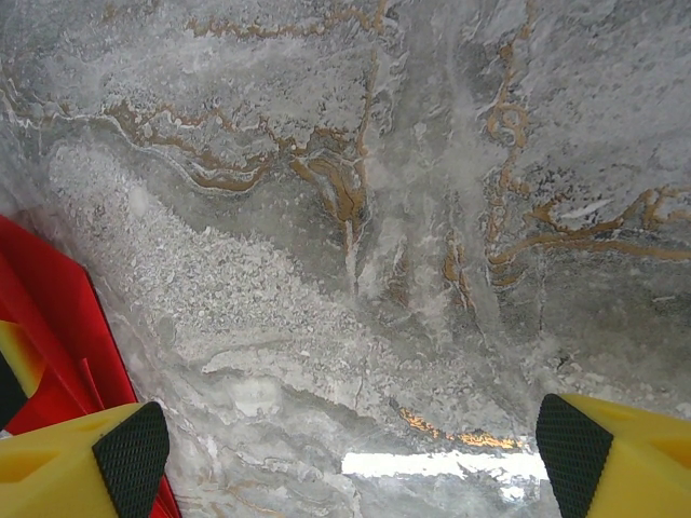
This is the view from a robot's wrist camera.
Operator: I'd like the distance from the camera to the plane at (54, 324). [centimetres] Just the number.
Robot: 20.0
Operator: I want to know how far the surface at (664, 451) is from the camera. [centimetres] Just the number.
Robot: 7.0
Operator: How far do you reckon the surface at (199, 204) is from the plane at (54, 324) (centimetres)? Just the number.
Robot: 10.8
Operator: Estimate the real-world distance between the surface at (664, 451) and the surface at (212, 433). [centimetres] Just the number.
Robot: 15.4
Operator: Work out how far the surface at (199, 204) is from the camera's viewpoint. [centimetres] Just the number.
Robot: 15.7
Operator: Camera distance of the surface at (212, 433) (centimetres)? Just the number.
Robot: 17.2
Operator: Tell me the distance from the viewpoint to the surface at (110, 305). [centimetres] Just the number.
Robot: 19.2
